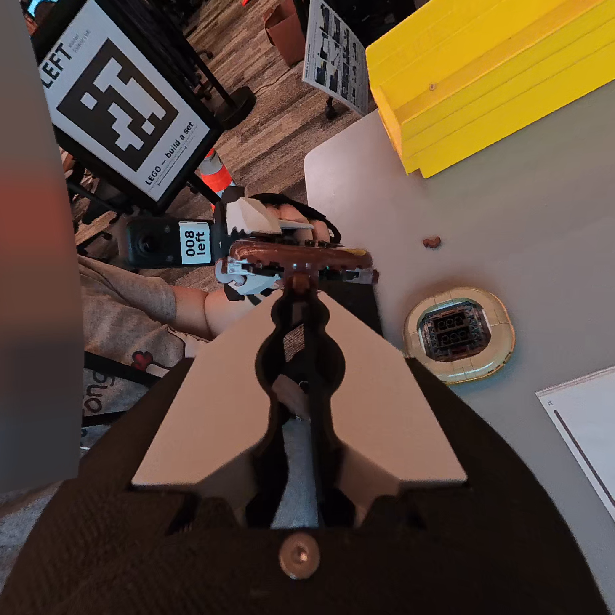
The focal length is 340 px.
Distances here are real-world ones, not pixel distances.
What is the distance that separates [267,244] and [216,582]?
148 mm

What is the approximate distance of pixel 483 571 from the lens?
0.047 m

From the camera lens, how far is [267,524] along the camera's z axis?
13.47 inches

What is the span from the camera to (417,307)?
1.173 ft

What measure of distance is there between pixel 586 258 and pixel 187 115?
0.730 m

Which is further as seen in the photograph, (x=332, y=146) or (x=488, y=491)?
(x=332, y=146)

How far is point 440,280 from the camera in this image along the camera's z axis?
0.389m

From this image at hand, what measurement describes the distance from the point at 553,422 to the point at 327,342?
275 mm

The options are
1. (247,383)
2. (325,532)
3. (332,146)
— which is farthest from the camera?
(332,146)

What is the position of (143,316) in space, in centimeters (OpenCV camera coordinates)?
(-19.8, 1.2, 40.8)

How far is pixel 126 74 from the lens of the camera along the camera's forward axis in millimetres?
624

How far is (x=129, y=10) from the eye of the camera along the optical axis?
2355 mm

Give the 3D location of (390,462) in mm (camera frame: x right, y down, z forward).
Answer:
(16, 31, 66)

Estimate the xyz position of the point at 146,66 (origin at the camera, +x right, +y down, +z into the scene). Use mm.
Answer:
(-295, -440, 636)

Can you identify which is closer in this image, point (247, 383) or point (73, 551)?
point (73, 551)

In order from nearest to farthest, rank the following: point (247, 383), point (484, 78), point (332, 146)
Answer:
1. point (247, 383)
2. point (484, 78)
3. point (332, 146)

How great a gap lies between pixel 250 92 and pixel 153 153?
2.366m

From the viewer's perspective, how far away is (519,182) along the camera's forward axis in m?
0.394

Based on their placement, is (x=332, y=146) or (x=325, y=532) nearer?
(x=325, y=532)

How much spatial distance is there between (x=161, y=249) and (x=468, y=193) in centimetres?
36.0

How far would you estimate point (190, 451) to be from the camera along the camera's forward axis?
69mm

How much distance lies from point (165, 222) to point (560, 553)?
1.060 ft

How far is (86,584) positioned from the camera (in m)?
0.046
